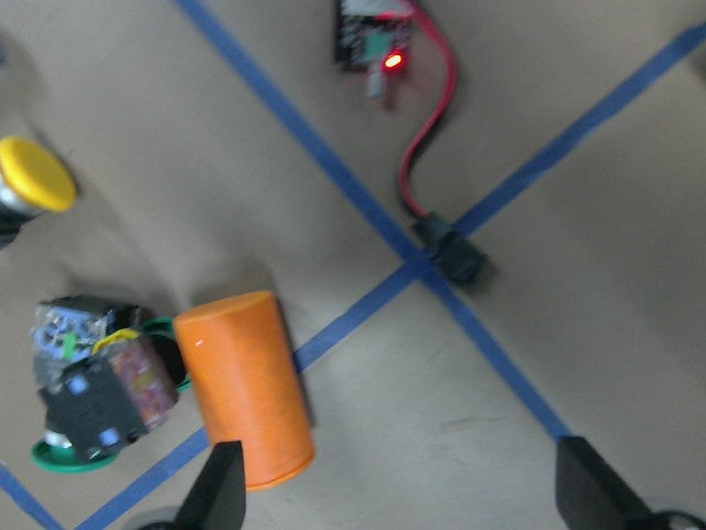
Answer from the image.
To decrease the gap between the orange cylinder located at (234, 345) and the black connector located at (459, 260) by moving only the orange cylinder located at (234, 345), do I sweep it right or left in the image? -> right
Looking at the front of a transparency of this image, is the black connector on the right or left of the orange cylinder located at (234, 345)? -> right
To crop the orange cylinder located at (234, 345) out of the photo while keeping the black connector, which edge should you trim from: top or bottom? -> bottom
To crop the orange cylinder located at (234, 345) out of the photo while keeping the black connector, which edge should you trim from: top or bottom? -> bottom
